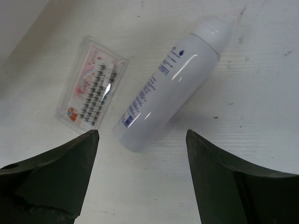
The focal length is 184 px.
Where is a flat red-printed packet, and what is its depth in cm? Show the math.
Position in the image: (91, 89)
Opposite edges: (71, 127), (107, 48)
Span in pixels = sqrt((107 - 71)^2 + (127 - 48)^2) = 87 px
Actual span: about 12.1 cm
Distance = focal length * actual span / span in pixels = 184 * 12.1 / 87 = 25.6 cm
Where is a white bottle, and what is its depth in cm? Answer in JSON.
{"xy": [173, 81], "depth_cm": 16.9}
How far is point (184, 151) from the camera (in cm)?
22.2
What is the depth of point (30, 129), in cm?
28.2
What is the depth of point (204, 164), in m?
0.102
